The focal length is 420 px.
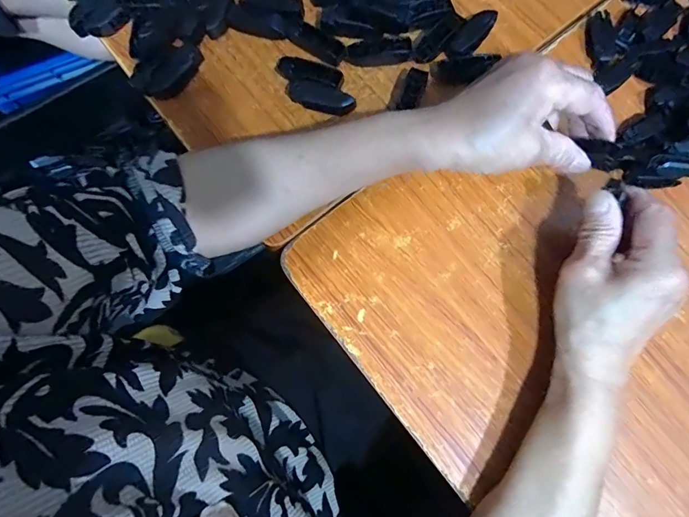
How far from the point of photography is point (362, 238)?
0.336 metres

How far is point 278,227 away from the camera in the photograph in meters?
0.324

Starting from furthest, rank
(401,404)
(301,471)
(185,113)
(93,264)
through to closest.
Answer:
1. (185,113)
2. (301,471)
3. (401,404)
4. (93,264)

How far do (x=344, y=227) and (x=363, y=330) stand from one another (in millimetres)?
84

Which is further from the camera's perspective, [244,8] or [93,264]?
[244,8]

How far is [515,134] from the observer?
0.264 m

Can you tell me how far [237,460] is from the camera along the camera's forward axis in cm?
26.7

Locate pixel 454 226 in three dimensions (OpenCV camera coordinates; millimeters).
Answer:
(90, -26, 334)

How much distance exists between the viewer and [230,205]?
300 mm

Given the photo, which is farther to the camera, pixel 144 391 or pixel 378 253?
pixel 378 253

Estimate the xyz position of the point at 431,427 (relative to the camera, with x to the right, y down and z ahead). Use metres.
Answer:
(0.065, 0.126, 0.305)

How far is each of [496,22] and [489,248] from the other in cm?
21.4

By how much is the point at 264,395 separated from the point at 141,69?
0.301 m

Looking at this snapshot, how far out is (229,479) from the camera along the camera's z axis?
0.257 metres

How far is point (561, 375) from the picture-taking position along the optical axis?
0.256 m

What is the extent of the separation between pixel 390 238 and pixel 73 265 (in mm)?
206

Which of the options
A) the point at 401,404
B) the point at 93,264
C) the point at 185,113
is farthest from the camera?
the point at 185,113

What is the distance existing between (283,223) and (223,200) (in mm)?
47

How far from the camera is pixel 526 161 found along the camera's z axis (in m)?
0.273

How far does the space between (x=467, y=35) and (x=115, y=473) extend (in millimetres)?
396

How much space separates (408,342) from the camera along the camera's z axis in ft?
1.036

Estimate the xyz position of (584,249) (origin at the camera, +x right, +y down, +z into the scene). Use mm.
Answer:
(156, -6, 256)
